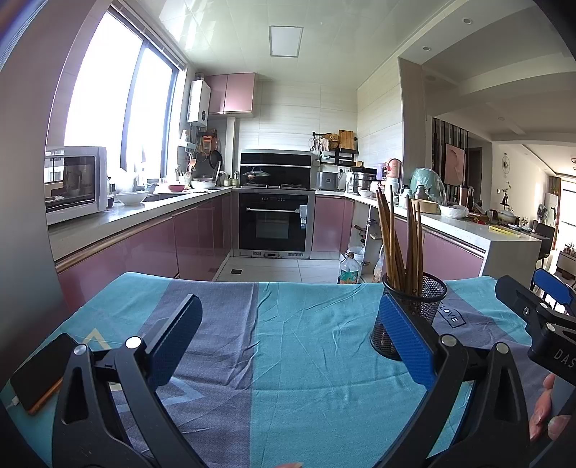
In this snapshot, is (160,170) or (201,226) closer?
(201,226)

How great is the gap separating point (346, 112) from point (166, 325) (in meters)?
3.191

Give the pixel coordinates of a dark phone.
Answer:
(38,373)

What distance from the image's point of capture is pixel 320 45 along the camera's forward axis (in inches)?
60.94

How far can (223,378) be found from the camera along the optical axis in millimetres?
192

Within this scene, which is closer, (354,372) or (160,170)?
(354,372)

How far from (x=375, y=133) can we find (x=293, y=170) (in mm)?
1088

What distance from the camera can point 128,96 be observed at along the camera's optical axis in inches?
43.59

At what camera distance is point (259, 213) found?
237.8 cm

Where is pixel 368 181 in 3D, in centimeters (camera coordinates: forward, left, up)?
(203.1, -75.7, 49.4)

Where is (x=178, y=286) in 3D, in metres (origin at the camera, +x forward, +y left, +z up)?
(0.357, 0.204, -0.097)

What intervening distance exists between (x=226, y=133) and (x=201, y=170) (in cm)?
59.6

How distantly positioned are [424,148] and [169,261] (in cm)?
210.4

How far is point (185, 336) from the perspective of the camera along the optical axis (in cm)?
8.2

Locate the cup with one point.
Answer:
(418, 310)

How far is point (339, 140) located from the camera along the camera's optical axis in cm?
270.2

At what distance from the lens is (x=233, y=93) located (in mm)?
2288

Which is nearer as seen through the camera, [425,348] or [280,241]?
[425,348]

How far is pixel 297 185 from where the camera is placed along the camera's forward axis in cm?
266.1
